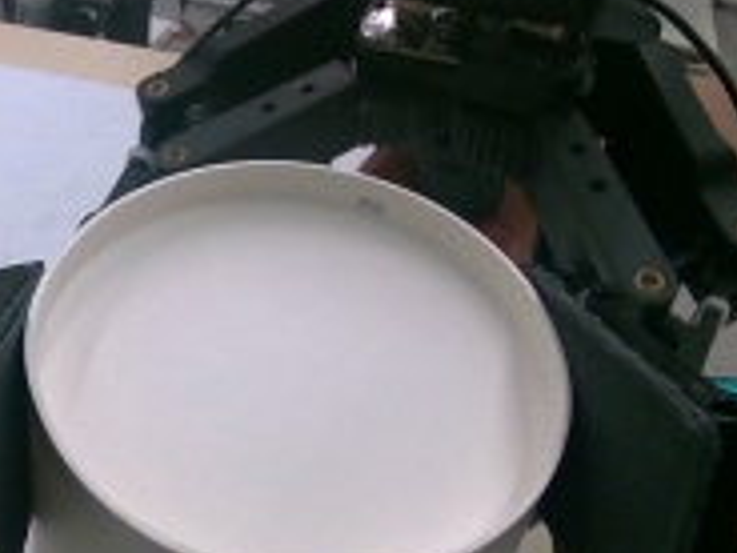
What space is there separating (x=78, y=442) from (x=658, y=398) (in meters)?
0.054

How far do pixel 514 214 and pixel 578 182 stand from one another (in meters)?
0.045

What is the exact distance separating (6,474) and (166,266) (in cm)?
3.1

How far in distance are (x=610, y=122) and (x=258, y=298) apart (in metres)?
0.122

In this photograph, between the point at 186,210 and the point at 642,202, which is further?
the point at 642,202

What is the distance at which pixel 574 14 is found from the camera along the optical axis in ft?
0.606

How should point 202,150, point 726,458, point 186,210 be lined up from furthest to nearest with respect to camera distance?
point 202,150
point 186,210
point 726,458

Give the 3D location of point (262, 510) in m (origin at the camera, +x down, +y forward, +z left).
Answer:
(0.022, 0.080, 0.010)

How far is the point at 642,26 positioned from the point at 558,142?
1.38 inches

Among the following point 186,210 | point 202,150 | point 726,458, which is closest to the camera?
point 726,458

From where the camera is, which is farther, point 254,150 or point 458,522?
point 254,150

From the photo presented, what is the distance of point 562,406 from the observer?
92mm

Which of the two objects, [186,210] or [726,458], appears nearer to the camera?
[726,458]

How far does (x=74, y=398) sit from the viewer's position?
0.084 m

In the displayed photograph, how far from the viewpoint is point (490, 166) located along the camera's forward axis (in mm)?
196

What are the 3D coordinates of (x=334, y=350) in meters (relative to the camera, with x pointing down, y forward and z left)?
(0.008, 0.096, 0.004)

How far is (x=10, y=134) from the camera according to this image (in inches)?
17.85

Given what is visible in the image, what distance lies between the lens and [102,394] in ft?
0.280

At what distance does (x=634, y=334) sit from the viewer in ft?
0.304

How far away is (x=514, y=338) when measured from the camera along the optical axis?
0.334ft

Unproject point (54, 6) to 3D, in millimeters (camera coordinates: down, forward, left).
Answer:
(-589, 1822, 681)

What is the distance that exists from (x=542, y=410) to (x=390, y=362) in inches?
0.64

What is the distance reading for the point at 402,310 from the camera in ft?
0.334
